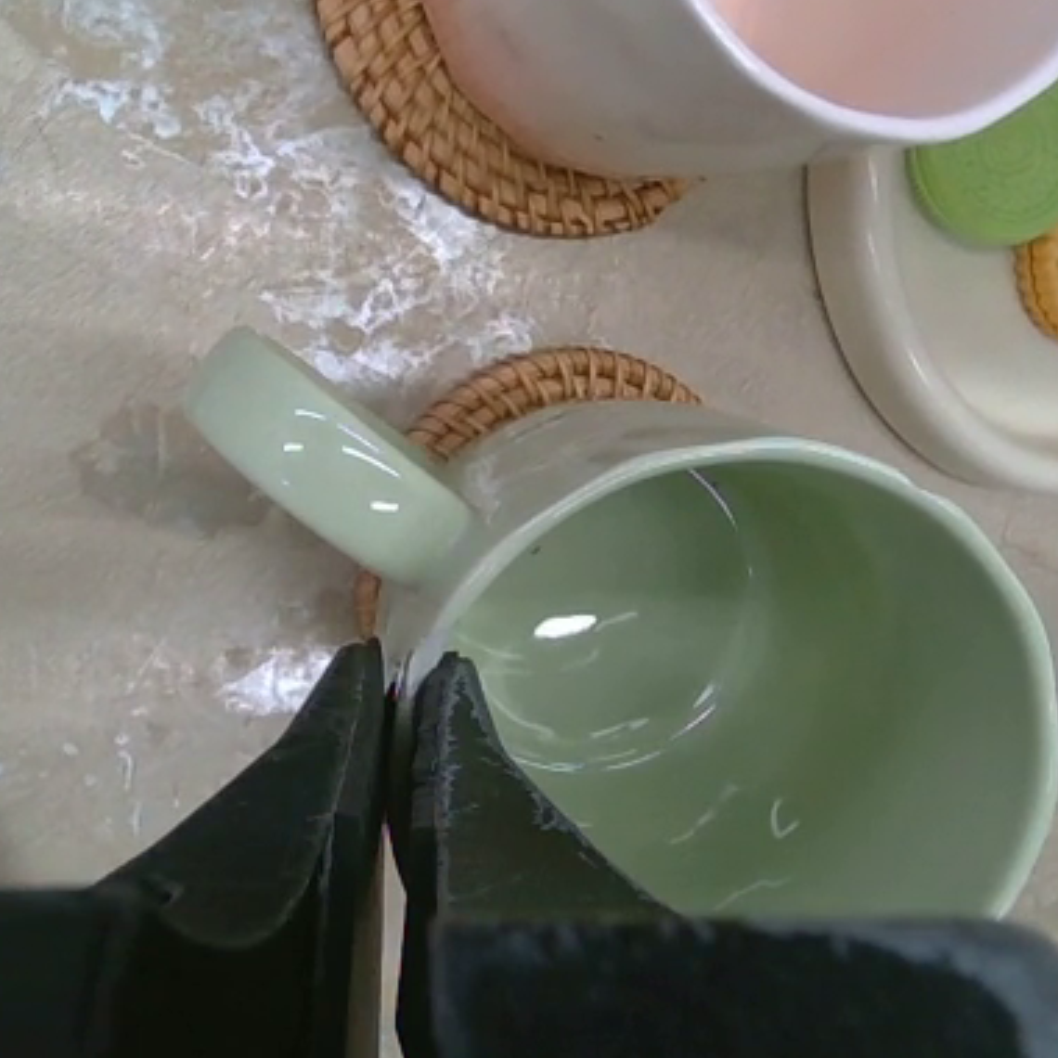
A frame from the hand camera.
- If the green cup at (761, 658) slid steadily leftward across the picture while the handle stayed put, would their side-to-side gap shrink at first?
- yes
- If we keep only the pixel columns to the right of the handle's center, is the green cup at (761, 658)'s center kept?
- yes
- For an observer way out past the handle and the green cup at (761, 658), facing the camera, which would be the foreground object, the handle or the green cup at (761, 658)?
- the green cup
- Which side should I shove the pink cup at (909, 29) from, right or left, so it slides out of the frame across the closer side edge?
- left
